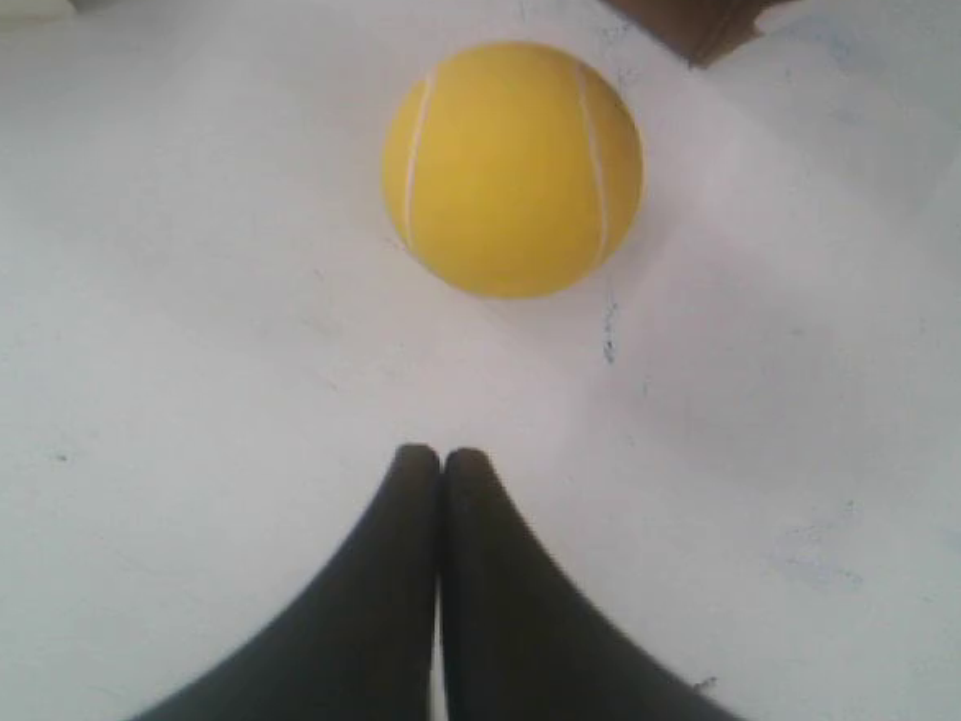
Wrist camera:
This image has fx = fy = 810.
- how far left right up down to get on the yellow tennis ball near [512, 156]
I need it in m.
- Right: 0.015 m and up: 0.042 m
- How much more forward travel do the fingers need to be level with the yellow tennis ball near [512, 156] in m?
- 0.058 m
